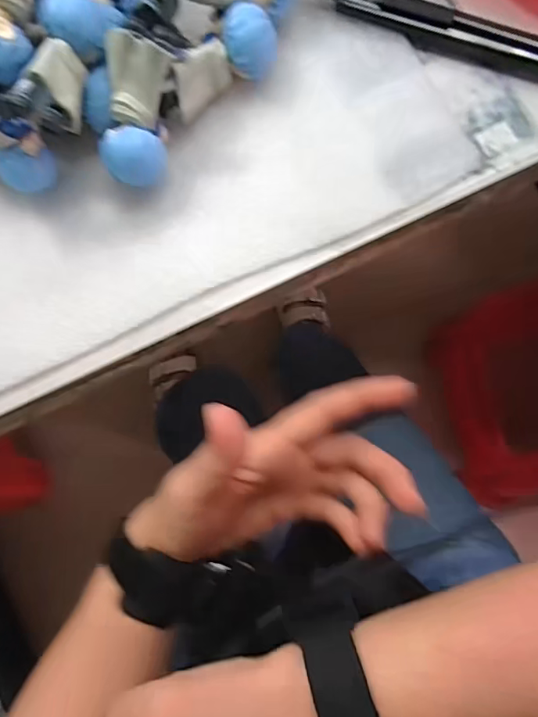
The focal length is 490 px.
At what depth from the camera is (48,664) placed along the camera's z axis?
0.768ft

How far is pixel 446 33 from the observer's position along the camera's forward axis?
259 mm

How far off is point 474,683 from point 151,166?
25.3 cm

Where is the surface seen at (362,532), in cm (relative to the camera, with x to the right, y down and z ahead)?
(4.7, 8.9, 24.6)

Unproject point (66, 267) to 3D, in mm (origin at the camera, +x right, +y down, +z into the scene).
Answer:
(-98, -44, 237)

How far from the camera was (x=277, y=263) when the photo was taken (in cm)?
23.9

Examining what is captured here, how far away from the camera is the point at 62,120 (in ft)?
0.69

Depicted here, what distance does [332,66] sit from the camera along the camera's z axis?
10.18 inches

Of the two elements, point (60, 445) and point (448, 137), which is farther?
point (60, 445)

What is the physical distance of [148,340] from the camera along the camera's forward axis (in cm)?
23.2

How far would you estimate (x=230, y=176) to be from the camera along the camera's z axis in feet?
0.81

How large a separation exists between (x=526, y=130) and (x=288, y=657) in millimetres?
267

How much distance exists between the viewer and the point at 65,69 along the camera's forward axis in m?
0.21

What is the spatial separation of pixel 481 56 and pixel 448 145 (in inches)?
1.88

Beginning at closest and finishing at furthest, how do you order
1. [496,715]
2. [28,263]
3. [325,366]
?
1. [496,715]
2. [28,263]
3. [325,366]

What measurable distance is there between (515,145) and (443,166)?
36 mm

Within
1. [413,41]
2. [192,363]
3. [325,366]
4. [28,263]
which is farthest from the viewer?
[192,363]

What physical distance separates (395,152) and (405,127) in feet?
0.05

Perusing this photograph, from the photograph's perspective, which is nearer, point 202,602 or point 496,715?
point 496,715

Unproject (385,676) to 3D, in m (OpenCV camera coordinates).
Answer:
(0.046, 0.125, 0.185)

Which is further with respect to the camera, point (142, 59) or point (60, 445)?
point (60, 445)

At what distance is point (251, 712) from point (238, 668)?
0.063 ft

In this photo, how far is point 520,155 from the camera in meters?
0.25
